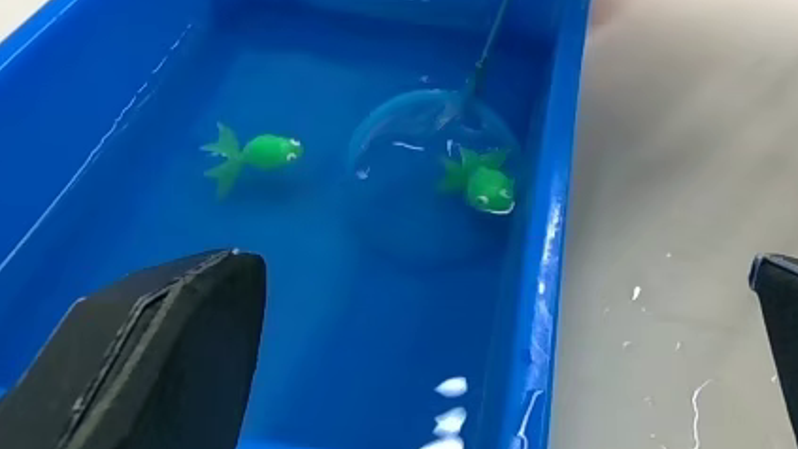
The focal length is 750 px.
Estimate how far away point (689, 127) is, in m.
0.367
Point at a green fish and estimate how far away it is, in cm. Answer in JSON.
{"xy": [480, 178], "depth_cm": 29.1}
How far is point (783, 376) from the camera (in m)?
0.096
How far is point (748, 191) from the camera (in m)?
0.335
